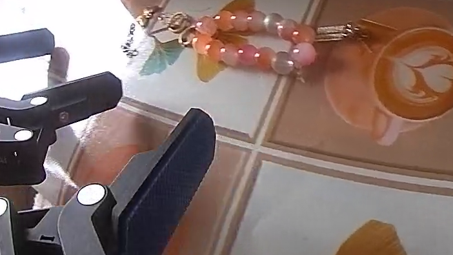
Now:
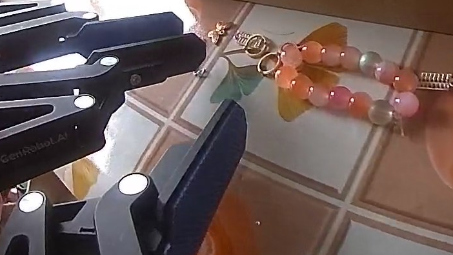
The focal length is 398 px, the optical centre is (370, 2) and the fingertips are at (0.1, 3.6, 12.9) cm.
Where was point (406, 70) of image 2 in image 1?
[305, 26]
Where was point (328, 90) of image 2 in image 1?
[237, 48]
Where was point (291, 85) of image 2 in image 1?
[207, 50]
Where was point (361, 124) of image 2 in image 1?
[268, 76]
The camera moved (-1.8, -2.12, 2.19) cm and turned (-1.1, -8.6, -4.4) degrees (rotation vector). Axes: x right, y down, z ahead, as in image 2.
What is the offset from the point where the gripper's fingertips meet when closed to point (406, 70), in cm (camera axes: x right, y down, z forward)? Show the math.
Same point in image 1: (305, 26)
Lens distortion: small
Without the rotation = (305, 26) rotated by (1.1, 8.6, 4.4) degrees = (364, 15)
Disparity in y = 15 - 70 = -55 px
Pixels from centre = 15 - 2 = 13 px
Depth = (focal length * move down - pixels from centre * move ahead) / disparity = (398 * (-2.12) - 13 * 2.19) / (-55) = (-843.76 - 28.47) / (-55) = -872.23 / (-55) = 15.9 cm
Right of the camera = (x - centre x) * depth / focal length = (406 - 370) * 15.9 / 398 = 1.4 cm
Down from the camera = (y - centre y) * depth / focal length = (70 - 2) * 15.9 / 398 = 2.7 cm
From the fingertips = (right, down, depth) - fingertips = (1.4, 2.7, 15.9) - (0.1, 3.6, 12.9) = (1.3, -0.9, 3.0) cm
Between the fingers? no
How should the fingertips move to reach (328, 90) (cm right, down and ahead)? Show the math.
Same point in image 1: (237, 48)
Lens distortion: small
Without the rotation = (237, 48) rotated by (1.1, 8.6, 4.4) degrees = (298, 31)
Disparity in y = 31 - 90 = -59 px
Pixels from centre = 31 - 2 = 29 px
Depth = (focal length * move down - pixels from centre * move ahead) / disparity = (398 * (-2.12) - 29 * 2.19) / (-59) = (-843.76 - 63.51) / (-59) = -907.27 / (-59) = 15.4 cm
Right of the camera = (x - centre x) * depth / focal length = (328 - 370) * 15.4 / 398 = -1.6 cm
Down from the camera = (y - centre y) * depth / focal length = (90 - 2) * 15.4 / 398 = 3.4 cm
From the fingertips = (right, down, depth) - fingertips = (-1.6, 3.4, 15.4) - (0.1, 3.6, 12.9) = (-1.7, -0.2, 2.5) cm
Between the fingers? no
